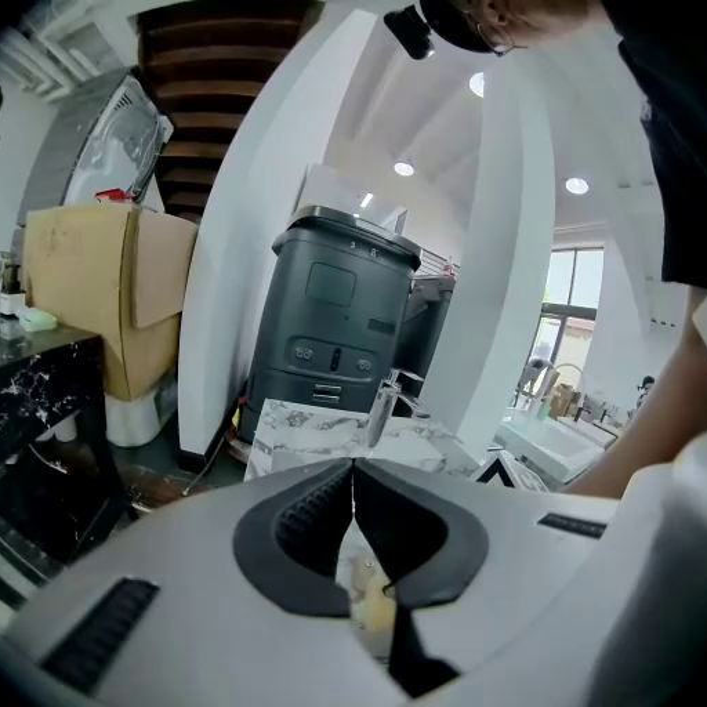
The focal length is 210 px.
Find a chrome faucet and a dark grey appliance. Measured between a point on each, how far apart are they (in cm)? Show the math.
Chrome faucet: at (388, 394), depth ≈ 38.4 cm
Dark grey appliance: at (340, 287), depth ≈ 68.1 cm
Offset in the image plane ≈ 31.9 cm
Depth offset = 68.1 - 38.4 = 29.7 cm
Total distance = √(offset in the image plane² + depth offset²) = √(31.9² + 29.7²) = 43.6 cm
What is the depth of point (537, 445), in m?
0.529
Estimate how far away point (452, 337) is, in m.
0.675
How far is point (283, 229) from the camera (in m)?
1.306
